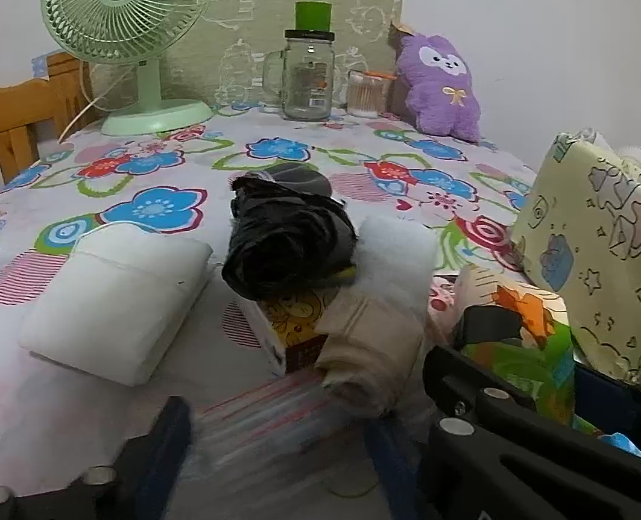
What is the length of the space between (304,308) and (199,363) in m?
0.053

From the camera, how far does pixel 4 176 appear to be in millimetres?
551

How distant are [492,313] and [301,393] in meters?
0.080

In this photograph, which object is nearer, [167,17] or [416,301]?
[416,301]

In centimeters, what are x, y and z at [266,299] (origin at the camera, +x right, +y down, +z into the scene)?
(-1.9, 1.4, 13.2)

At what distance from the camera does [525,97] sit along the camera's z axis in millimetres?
693

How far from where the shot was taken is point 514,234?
0.239 meters

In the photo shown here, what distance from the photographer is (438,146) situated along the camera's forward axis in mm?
499

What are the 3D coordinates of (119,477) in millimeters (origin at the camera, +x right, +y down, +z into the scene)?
(-41, 45, 59)

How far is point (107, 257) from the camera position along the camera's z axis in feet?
0.523

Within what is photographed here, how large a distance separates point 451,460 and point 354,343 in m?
0.052

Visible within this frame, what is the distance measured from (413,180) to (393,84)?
1.245 feet

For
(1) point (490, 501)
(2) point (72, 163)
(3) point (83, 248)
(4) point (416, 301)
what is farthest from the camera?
(2) point (72, 163)

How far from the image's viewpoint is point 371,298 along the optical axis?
123 millimetres

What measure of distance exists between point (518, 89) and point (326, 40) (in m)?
0.484

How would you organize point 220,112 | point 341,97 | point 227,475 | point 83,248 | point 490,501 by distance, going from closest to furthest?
1. point 490,501
2. point 227,475
3. point 83,248
4. point 220,112
5. point 341,97

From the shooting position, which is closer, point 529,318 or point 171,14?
point 529,318

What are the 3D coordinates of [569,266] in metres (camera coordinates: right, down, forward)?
(0.150, -0.002, 0.187)

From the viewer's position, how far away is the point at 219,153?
379mm

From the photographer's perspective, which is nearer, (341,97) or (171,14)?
(171,14)

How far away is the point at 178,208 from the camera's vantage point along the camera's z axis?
262mm

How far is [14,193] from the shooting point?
29.0cm

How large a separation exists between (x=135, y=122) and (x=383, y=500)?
526mm
